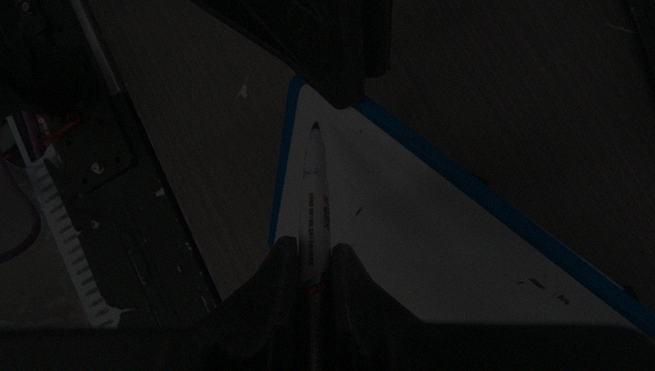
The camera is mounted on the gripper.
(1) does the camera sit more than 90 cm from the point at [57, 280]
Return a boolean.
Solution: False
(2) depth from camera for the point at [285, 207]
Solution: 28.0 cm.
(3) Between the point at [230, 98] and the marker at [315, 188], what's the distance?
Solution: 26.3 cm.
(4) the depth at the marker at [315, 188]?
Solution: 15.5 cm.
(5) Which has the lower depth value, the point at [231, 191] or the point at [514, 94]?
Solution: The point at [514, 94].
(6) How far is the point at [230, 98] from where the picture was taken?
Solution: 39.3 cm.
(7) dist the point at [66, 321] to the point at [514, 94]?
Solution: 44.6 cm.
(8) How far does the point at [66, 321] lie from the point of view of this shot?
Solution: 42.3 cm.
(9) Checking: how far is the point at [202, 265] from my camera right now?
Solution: 39.8 cm.
